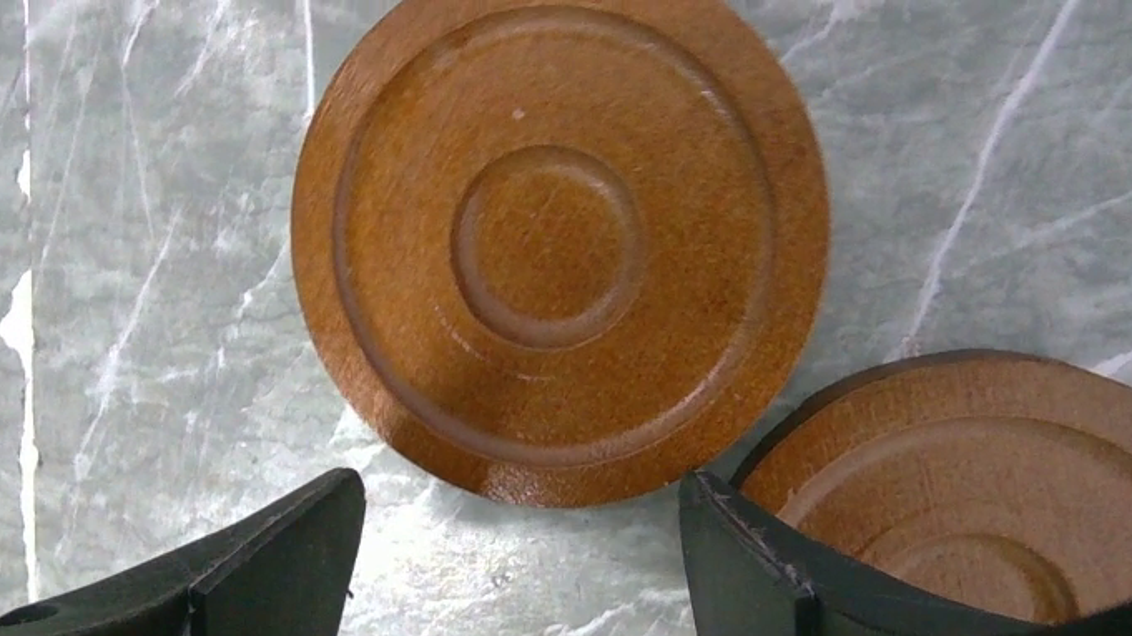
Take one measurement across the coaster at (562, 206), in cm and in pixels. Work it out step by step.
Real size ≈ 11.1 cm
Edge pixels: (293, 253), (826, 253)
Size in pixels = 826 - 293 = 533 px
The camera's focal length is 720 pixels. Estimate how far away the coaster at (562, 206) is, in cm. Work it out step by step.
Distance from the camera = focal length × real size / size in pixels = 720 × 11.1 / 533 = 15.0 cm
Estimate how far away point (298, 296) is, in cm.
16.0
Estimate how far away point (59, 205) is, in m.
0.175
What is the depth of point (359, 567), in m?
0.179
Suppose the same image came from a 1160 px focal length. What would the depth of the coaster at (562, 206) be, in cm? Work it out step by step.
Distance from the camera = focal length × real size / size in pixels = 1160 × 11.1 / 533 = 24.2 cm
